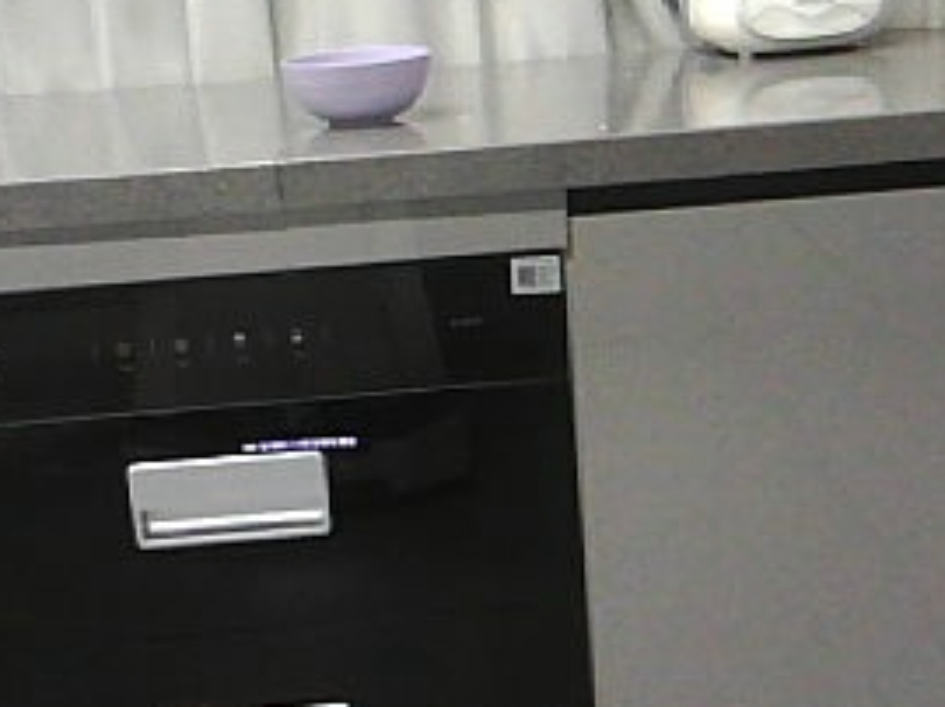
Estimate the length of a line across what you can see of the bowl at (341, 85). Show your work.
True size ≈ 11.4 cm
Edge pixels: (288, 85), (421, 85)
Size in pixels = 421 - 288 = 133 px
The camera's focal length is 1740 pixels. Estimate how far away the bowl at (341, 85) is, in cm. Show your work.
Distance = focal length × true size / size in pixels = 1740 × 11.4 / 133 = 149.1 cm
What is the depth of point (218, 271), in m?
1.40
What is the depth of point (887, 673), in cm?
154.8
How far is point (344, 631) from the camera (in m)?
1.51
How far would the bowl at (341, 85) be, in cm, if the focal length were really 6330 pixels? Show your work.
Distance = focal length × true size / size in pixels = 6330 × 11.4 / 133 = 542.6 cm
